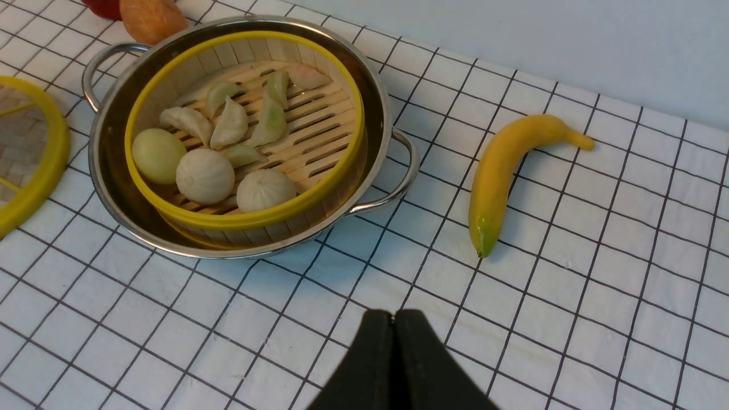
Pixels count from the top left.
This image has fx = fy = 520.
Estimate how far point (290, 364) lies from point (4, 94) in the physical scene. Answer in a sentence.
=> Measured point to point, point (4, 94) and point (290, 364) are 45.0 centimetres apart.
Estimate how far point (339, 271) lies from point (260, 226) in the physical scene. Answer in a sentence.
=> Measured point to point, point (260, 226) and point (339, 271) are 9.5 centimetres apart.
Estimate how far point (392, 254) lies from point (624, 123) in the physical scene. Answer in a sentence.
=> Measured point to point, point (624, 123) and point (392, 254) are 29.1 centimetres apart.
Of point (624, 123) and point (260, 226), which lies nearer to the camera? Answer in a sentence.
=> Looking at point (624, 123) and point (260, 226), what sits nearer the lens is point (260, 226).
Figure out whether point (22, 89) or point (290, 364) is nearer the camera. Answer in a sentence.
=> Of point (290, 364) and point (22, 89), the one in front from the camera's view is point (290, 364).
depth from camera for point (4, 94)
Answer in a sentence.
=> Point (4, 94) is at a depth of 57.8 centimetres.
Point (339, 271) — depth? Answer in a sentence.
=> Point (339, 271) has a depth from the camera of 49.0 centimetres.
please estimate depth for point (392, 254)
Answer in a sentence.
=> Point (392, 254) has a depth from the camera of 49.9 centimetres.
